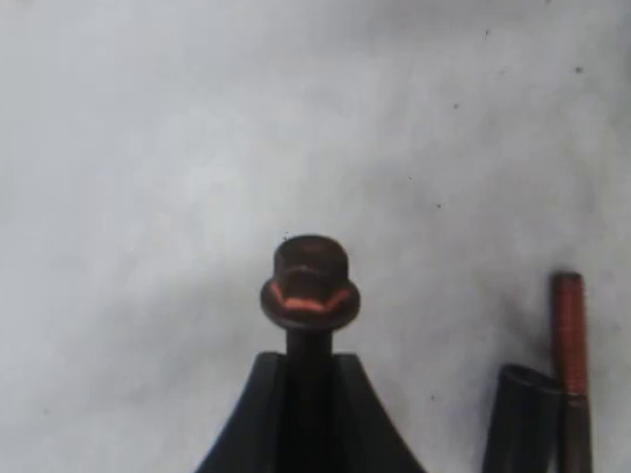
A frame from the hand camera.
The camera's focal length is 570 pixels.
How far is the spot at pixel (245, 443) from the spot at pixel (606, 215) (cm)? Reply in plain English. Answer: Straight-line distance, the spot at pixel (245, 443) to the spot at pixel (606, 215): 15.9 cm.
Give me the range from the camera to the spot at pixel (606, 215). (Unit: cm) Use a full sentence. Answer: The estimated depth of the spot at pixel (606, 215) from the camera is 19.6 cm.
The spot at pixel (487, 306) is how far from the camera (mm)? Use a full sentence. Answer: The range from the camera to the spot at pixel (487, 306) is 201 mm.
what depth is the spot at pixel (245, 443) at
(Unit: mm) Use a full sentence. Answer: The spot at pixel (245, 443) is at a depth of 86 mm.
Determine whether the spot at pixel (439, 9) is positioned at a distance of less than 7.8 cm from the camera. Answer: no
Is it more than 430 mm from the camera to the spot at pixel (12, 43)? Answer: no
